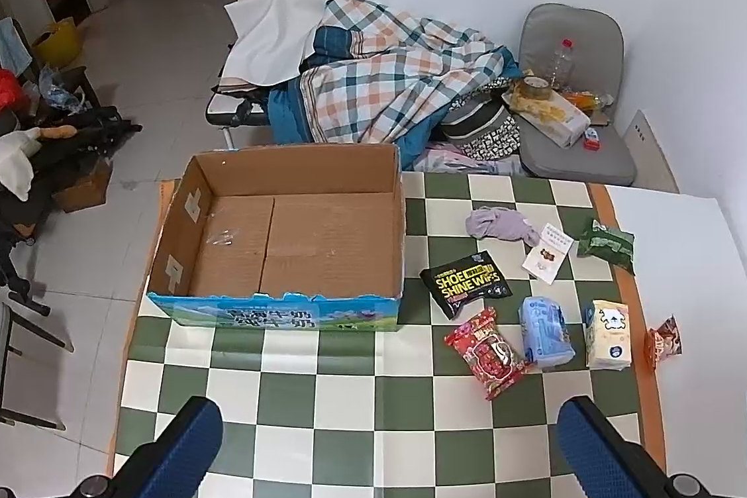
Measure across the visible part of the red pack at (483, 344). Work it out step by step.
True size ≈ 10.3 cm
Endpoints: (467, 321), (512, 384)
Size in the image = √((512 − 467)² + (384 − 321)²) = 77 px
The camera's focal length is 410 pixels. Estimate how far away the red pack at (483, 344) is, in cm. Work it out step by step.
Depth = focal length × true size ÷ size in the image = 410 × 10.3 ÷ 77 = 54.8 cm
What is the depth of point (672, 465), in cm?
46.2
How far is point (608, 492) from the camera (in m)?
0.08
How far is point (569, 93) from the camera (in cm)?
114.9
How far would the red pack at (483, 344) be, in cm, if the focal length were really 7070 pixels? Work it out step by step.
Depth = focal length × true size ÷ size in the image = 7070 × 10.3 ÷ 77 = 945.7 cm
